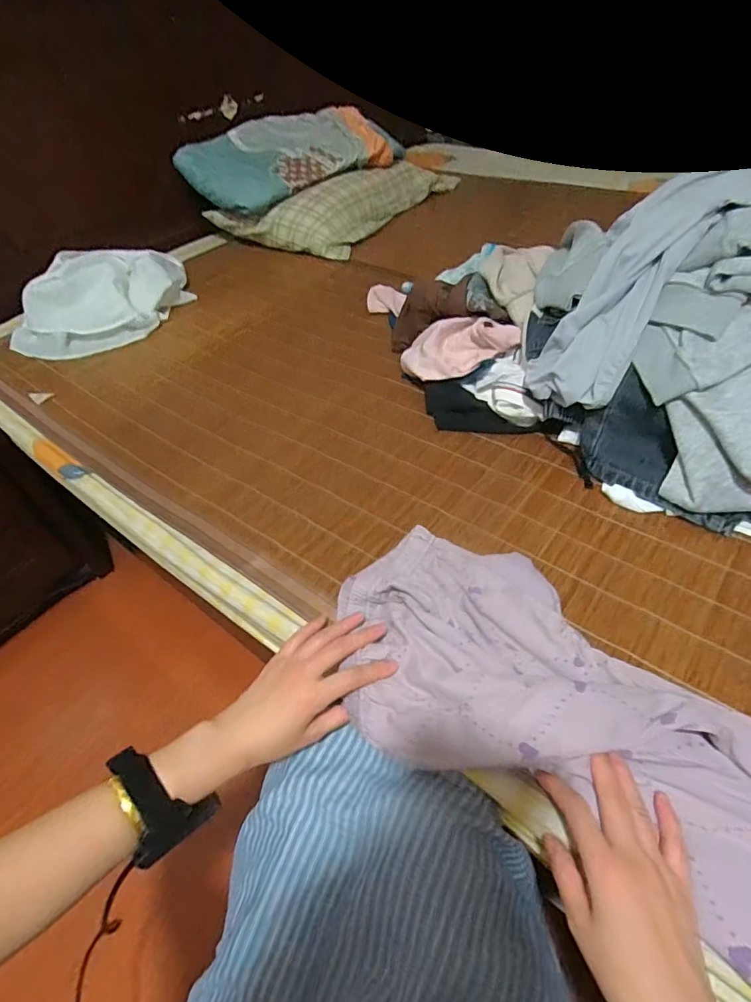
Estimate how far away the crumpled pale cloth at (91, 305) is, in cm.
99.1
